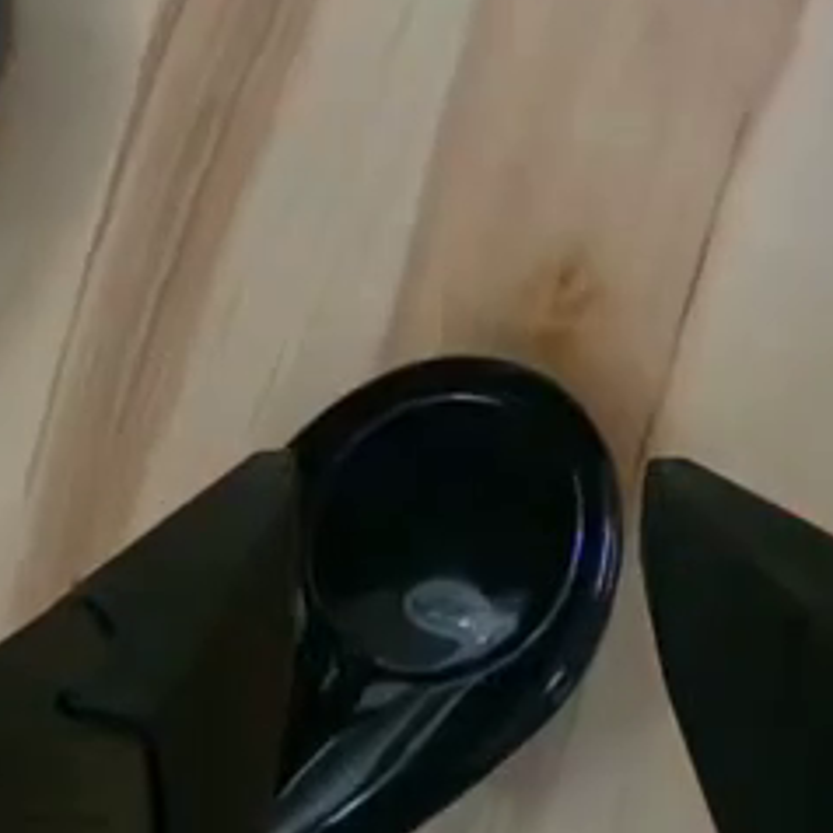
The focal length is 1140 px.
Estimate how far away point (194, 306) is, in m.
0.164
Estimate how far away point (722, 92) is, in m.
0.154
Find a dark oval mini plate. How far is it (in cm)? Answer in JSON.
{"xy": [456, 474], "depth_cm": 15.0}
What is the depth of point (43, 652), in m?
0.067
